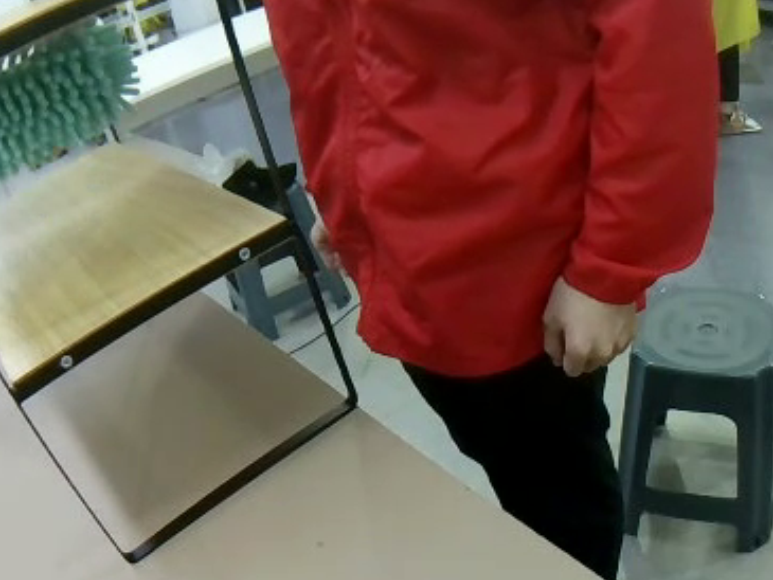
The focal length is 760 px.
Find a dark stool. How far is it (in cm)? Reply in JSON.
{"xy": [708, 352], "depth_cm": 127.2}
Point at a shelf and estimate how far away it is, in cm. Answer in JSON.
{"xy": [90, 236], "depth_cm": 51.8}
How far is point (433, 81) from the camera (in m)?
0.57
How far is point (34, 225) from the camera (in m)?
0.57
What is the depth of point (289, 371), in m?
0.62
